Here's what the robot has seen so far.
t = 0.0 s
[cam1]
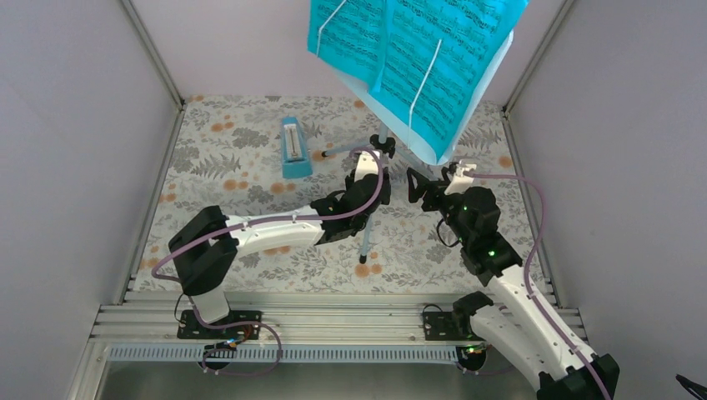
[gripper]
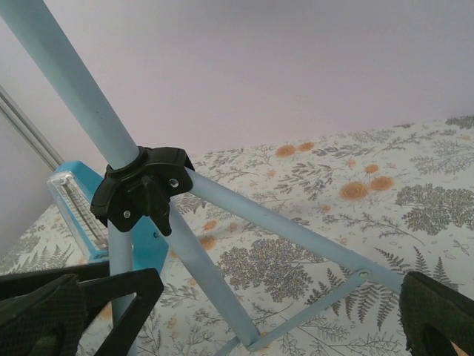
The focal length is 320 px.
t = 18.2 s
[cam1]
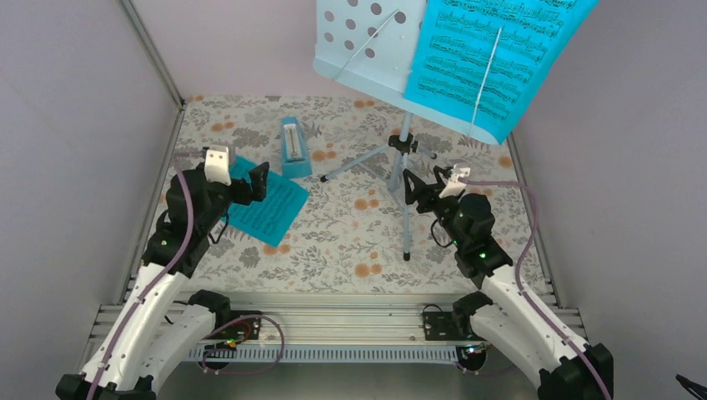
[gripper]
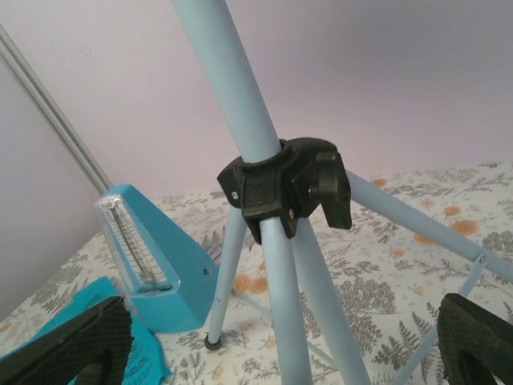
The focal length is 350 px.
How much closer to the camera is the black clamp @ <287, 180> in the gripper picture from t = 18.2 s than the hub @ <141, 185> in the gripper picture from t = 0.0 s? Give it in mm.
24 millimetres
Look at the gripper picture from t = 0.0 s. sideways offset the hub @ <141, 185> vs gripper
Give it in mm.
left: 59 millimetres
